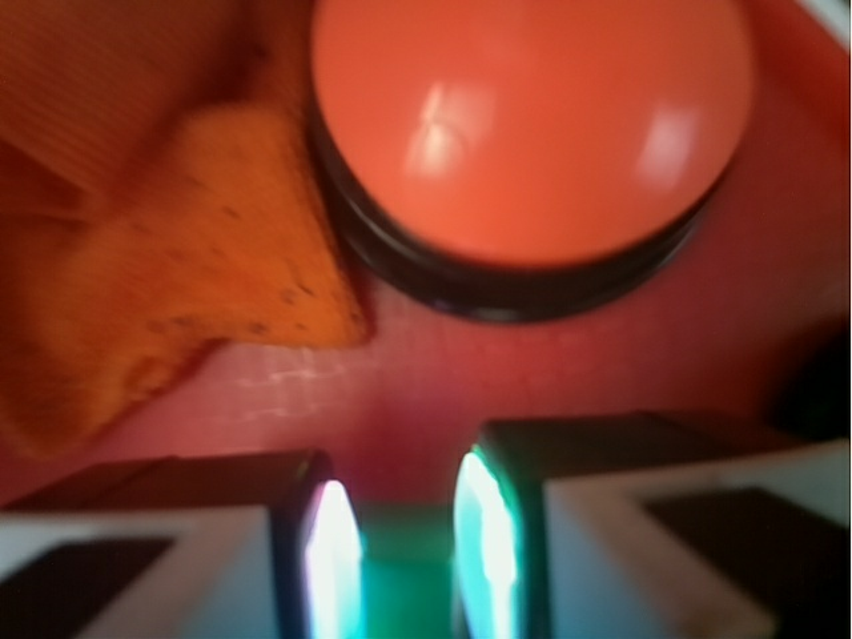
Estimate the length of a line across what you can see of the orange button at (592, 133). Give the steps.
Actual size ≈ 6.3 cm
Edges: (332, 133), (743, 133)
Apparent size = 743 - 332 = 411 px
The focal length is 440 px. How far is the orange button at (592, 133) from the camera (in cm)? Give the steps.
Distance = focal length * actual size / apparent size = 440 * 6.3 / 411 = 6.7 cm
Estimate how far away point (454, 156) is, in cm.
6.5
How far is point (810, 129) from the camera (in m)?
0.092
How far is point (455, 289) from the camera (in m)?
0.081
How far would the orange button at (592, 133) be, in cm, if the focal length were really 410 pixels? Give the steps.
Distance = focal length * actual size / apparent size = 410 * 6.3 / 411 = 6.3 cm
